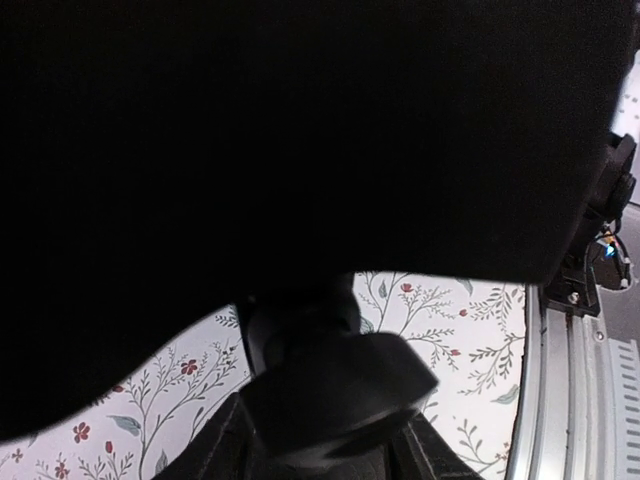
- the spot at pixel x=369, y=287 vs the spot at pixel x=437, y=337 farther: the spot at pixel x=369, y=287
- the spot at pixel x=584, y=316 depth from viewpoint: 25.0 centimetres
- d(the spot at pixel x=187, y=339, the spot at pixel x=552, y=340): 31.2 centimetres
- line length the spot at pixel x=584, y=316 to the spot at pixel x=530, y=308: 6.1 centimetres
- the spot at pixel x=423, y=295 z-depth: 29.3 centimetres
